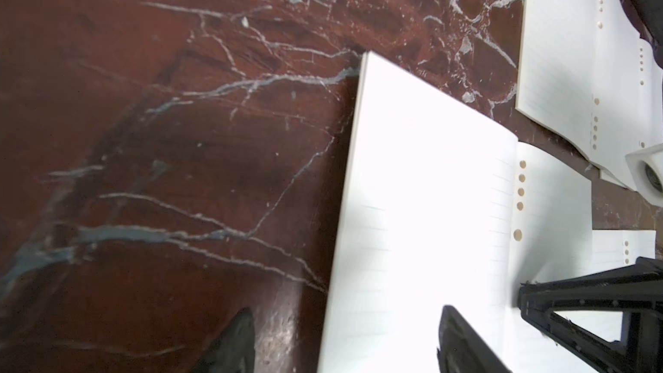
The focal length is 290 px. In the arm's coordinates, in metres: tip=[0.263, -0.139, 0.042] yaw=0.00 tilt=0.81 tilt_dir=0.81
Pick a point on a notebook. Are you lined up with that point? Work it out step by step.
Notebook: pixel (466, 217)
Going straight down, the gripper lands at: (305, 290)
Gap right in the picture ≈ 0.106 m
Gap up in the picture ≈ 0.021 m
Picture right, in the arm's axes = (cos(yaw), sin(yaw)) = (cos(0.00), sin(0.00)) = (1.000, 0.000)
Picture up, in the arm's axes = (-sin(yaw), cos(yaw)) = (0.000, 1.000)
Move = gap right × picture right + gap up × picture up = 0.106 × (1.000, 0.000) + 0.021 × (0.000, 1.000) = (0.106, 0.021) m
New position = tip + move = (0.263, -0.139) + (0.106, 0.021) = (0.369, -0.118) m
Distance to move = √(0.106² + 0.021²) = 0.108 m
Lined up (within 0.02 m)? 0.108 ≥ 0.02, so no
